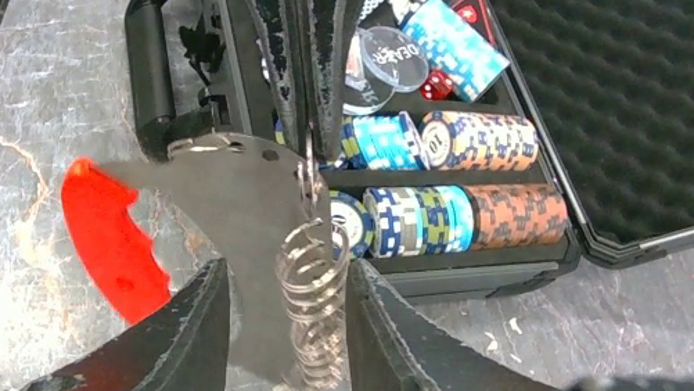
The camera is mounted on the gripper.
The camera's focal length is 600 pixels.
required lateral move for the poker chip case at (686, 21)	Right
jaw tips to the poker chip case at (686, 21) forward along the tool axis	0.282 m
